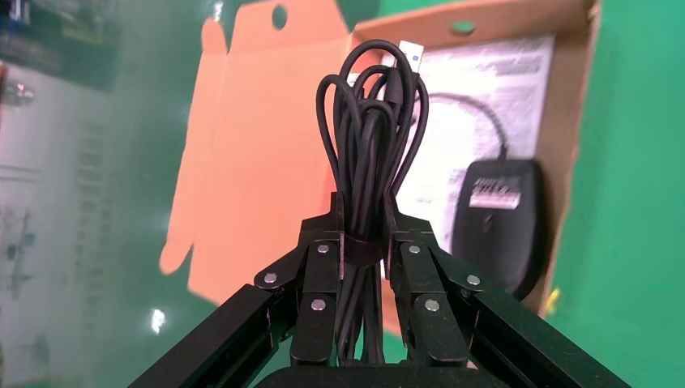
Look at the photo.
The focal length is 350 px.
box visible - yes
